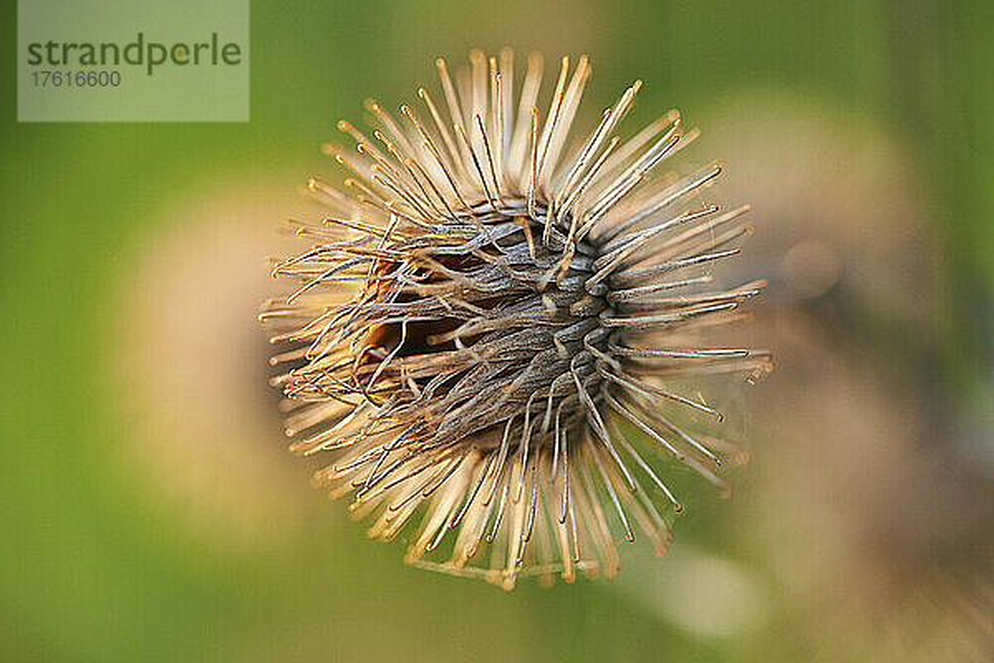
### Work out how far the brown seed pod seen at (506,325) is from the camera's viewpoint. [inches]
about 3.4 inches

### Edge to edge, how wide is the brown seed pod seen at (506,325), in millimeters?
about 30 millimeters

